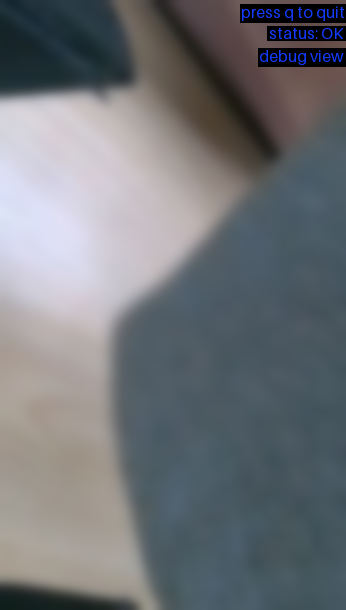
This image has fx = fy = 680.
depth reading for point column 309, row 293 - 11.2 cm
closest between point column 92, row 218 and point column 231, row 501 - Point column 231, row 501
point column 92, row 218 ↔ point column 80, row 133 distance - 2.9 cm
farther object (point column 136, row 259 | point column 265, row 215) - Point column 136, row 259
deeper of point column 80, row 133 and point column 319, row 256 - Point column 80, row 133
